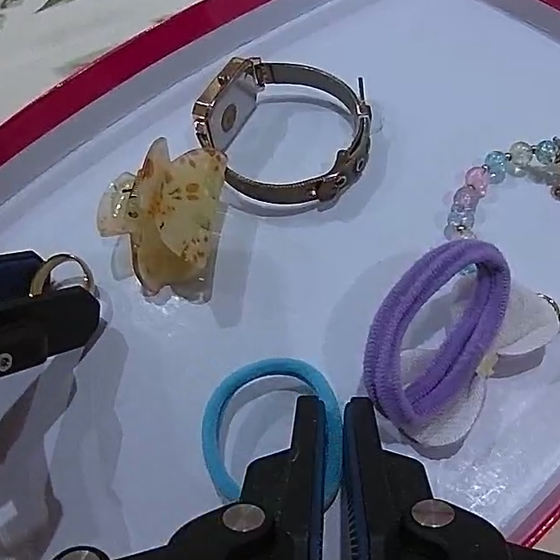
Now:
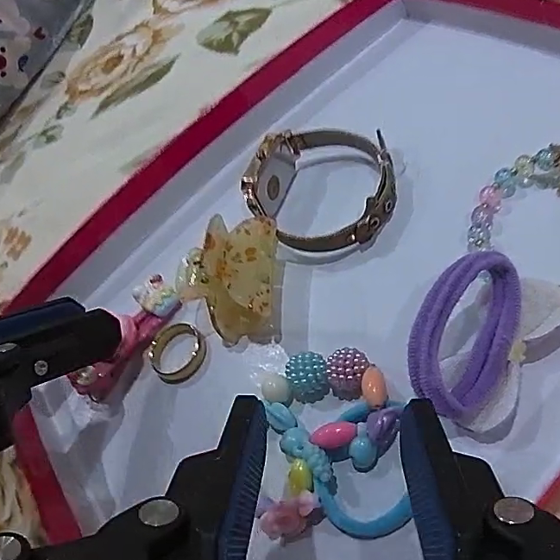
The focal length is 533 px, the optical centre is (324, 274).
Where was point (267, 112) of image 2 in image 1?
[232, 36]
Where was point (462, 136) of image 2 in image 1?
[451, 105]
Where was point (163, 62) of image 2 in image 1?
out of view
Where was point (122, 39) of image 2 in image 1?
out of view
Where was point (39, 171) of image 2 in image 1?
out of view
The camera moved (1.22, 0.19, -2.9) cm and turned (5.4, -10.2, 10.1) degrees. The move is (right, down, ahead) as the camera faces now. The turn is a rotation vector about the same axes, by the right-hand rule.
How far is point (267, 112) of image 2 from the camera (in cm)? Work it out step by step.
Same point in image 1: (232, 36)
Lens distortion: too large to triangulate
Depth ≈ 25.8 cm
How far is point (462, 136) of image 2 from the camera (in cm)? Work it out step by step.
Same point in image 1: (451, 105)
Lens distortion: too large to triangulate
Depth ≈ 20.9 cm
